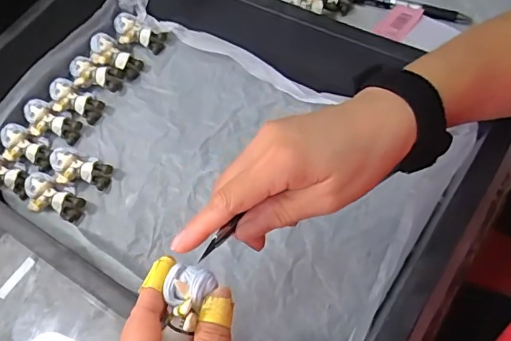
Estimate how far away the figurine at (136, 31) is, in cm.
56.1
